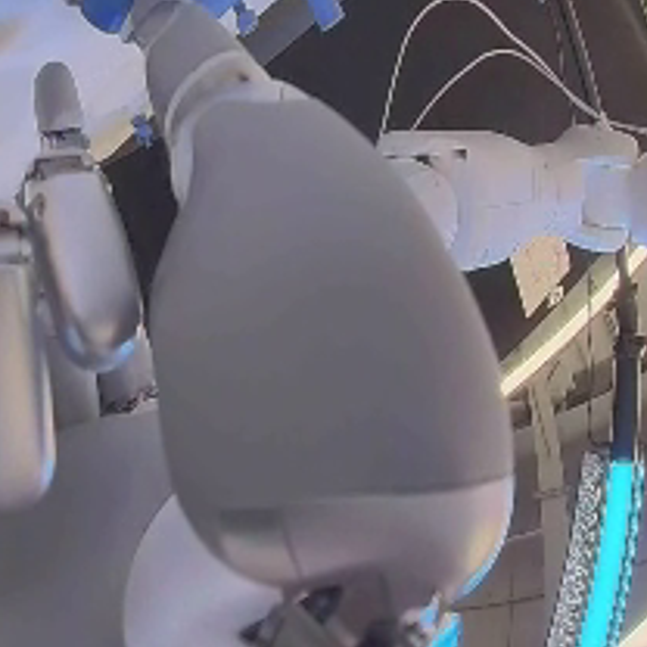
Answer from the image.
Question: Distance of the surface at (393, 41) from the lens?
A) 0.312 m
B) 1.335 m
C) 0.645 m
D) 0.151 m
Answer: C)

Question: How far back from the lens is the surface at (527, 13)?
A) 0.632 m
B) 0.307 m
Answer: A)

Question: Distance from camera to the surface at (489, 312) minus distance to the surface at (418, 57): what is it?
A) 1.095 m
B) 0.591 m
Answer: B)

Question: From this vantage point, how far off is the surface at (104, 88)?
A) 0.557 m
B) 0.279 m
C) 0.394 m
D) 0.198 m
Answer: D)

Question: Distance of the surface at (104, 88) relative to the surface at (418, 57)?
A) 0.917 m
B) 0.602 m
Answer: B)

